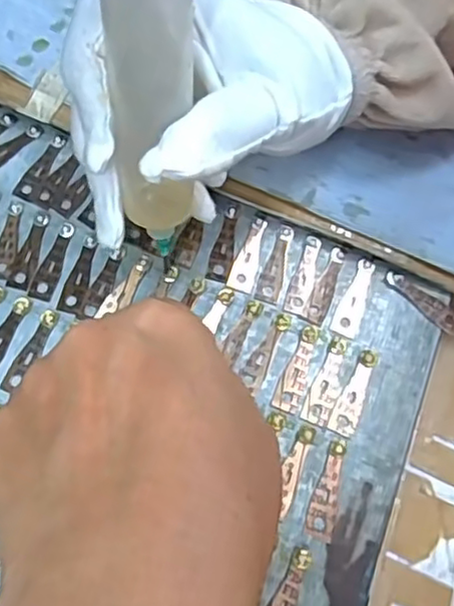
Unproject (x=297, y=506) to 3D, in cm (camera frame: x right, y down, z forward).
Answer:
(2.4, 7.2, 24.4)

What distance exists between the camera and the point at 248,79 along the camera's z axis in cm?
20.2

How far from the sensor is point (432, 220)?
0.279 m

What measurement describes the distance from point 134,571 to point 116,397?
44 mm

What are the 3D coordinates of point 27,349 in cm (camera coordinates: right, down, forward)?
(-7.8, 1.7, 25.1)

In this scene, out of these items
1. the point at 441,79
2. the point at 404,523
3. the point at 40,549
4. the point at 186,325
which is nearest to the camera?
the point at 40,549

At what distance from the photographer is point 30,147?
10.96 inches

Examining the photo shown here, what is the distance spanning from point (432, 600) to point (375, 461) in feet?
0.193

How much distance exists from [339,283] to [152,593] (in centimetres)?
17.3

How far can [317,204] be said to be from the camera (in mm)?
272

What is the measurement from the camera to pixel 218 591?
127 mm

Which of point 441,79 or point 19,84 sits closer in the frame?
point 441,79

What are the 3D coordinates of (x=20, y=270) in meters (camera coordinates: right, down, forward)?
(-0.085, -0.014, 0.261)

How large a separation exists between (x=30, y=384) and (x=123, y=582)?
0.067 meters

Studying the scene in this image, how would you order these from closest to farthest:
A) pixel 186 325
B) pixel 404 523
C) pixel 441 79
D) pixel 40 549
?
pixel 40 549, pixel 186 325, pixel 441 79, pixel 404 523

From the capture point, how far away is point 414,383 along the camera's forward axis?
0.263 metres

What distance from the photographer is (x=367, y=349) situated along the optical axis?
26.4cm

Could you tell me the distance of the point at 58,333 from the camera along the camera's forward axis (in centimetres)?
25.5

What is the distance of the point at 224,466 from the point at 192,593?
0.029 metres

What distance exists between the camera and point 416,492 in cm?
27.5

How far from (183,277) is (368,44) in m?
0.115

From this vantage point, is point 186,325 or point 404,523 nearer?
point 186,325
